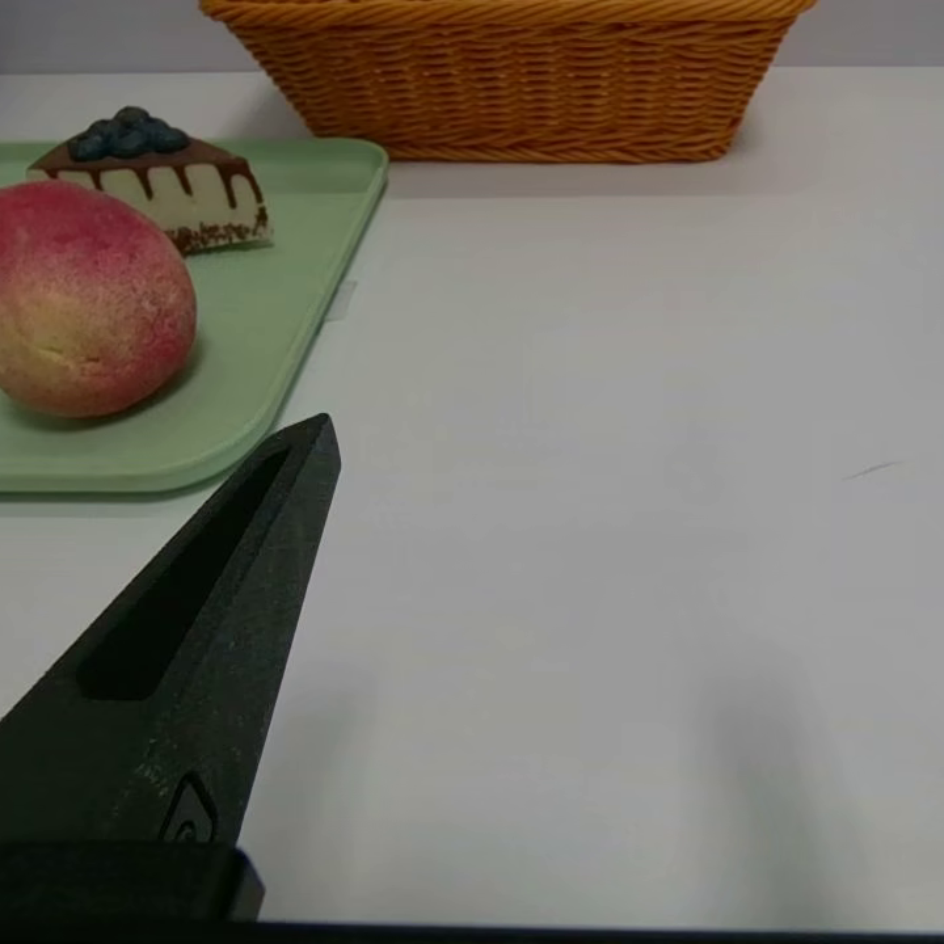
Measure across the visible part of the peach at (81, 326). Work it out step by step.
True size: about 7.5 cm
Endpoints: (37, 181), (108, 413)
Size in pixels = sqrt((108 - 37)^2 + (413 - 181)^2) = 243 px
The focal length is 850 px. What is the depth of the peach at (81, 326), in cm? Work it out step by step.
Depth = focal length * true size / size in pixels = 850 * 7.5 / 243 = 26.2 cm
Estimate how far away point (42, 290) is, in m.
0.255
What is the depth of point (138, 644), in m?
0.081
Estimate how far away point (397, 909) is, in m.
0.177
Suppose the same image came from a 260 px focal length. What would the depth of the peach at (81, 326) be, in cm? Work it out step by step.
Depth = focal length * true size / size in pixels = 260 * 7.5 / 243 = 8.0 cm
